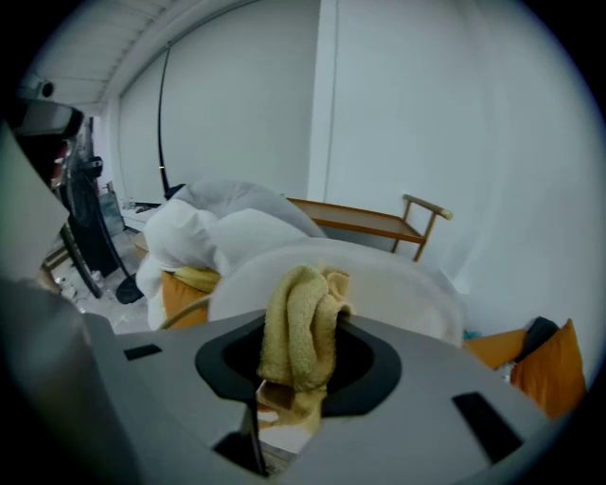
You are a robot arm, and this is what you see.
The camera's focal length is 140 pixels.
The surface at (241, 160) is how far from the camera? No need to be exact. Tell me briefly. It's about 98 cm away.
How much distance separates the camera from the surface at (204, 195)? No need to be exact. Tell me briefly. About 30 cm from the camera.
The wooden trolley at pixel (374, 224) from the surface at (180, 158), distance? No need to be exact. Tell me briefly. Somewhere around 181 cm.
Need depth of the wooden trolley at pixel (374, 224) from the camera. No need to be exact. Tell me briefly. 56 cm from the camera.
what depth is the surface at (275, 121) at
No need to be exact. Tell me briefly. I'd say 80 cm.
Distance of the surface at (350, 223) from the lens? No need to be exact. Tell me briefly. I'd estimate 55 cm.
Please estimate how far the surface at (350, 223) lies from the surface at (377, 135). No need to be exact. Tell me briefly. I'd say 51 cm.
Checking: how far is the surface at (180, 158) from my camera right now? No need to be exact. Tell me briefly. The depth is 107 cm.
